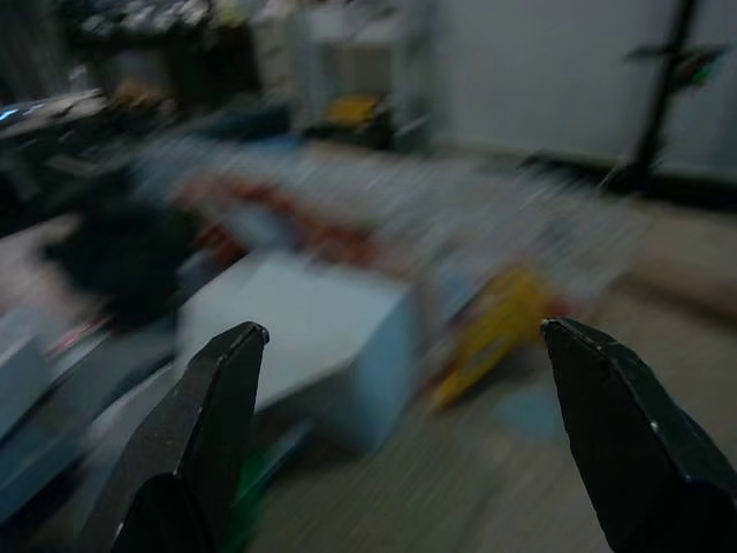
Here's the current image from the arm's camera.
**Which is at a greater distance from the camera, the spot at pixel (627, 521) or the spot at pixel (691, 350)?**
The spot at pixel (691, 350).

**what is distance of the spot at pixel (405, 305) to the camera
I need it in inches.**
Around 8.0 in.

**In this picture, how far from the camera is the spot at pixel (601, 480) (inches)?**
Around 3.2 in.

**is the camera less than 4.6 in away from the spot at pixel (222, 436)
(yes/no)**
Yes.

